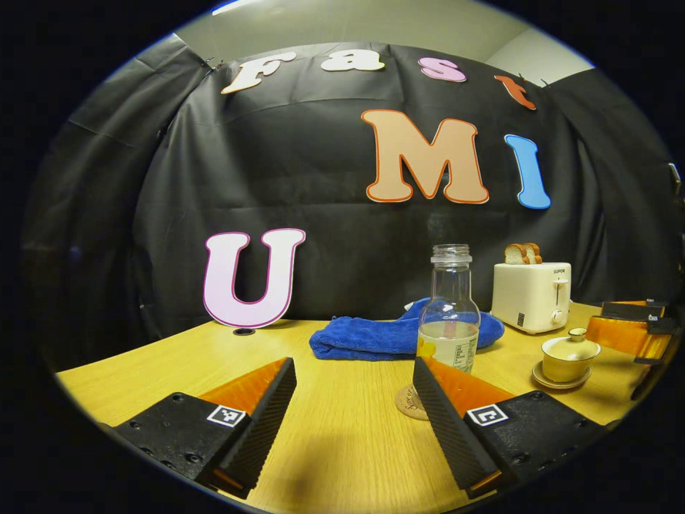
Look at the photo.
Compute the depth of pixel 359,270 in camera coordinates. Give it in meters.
0.657
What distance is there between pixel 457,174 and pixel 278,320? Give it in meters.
0.736
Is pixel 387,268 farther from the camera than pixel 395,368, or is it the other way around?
pixel 387,268
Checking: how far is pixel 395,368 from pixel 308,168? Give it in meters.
0.637
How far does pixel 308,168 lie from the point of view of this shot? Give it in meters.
0.648
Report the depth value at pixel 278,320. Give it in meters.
0.644
